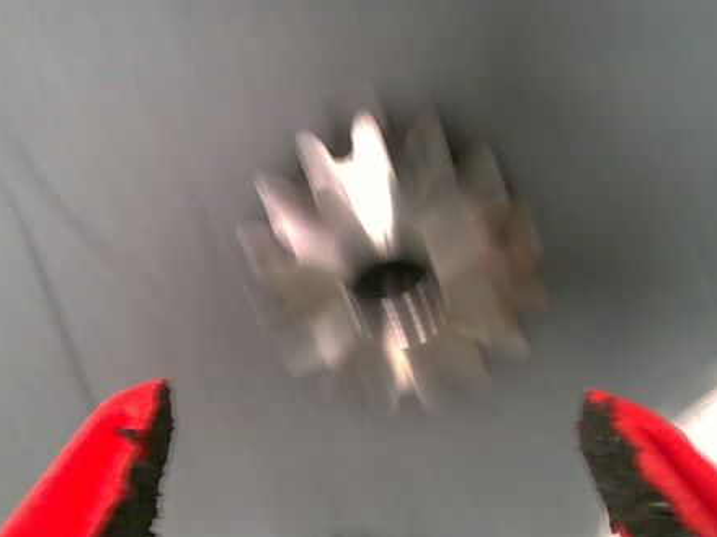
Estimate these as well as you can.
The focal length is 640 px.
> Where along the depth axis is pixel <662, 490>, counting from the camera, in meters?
0.080 m.
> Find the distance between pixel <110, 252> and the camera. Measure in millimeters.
141 mm.
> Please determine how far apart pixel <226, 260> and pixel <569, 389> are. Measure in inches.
3.4 in.
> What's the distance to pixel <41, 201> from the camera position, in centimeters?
13.6 cm.
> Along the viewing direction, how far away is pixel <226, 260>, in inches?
5.5 in.
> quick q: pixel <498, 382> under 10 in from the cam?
Yep.
